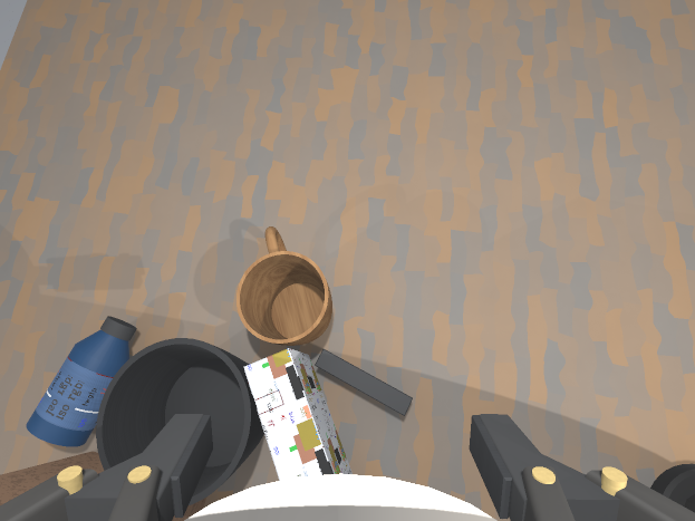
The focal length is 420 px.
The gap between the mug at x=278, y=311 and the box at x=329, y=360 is 1.2 cm.
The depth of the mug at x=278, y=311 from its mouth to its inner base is 8.6 cm.
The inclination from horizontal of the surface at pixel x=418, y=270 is 0°.
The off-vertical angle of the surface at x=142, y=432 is 6°.
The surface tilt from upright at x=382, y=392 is 90°.
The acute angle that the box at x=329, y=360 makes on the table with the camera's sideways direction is 28°.
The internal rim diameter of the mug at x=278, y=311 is 7.2 cm.
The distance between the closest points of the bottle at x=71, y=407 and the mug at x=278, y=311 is 12.7 cm.
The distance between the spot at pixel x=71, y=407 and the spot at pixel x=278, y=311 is 20.2 cm.
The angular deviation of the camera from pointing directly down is 16°.
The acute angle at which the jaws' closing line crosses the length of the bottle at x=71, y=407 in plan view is 65°.
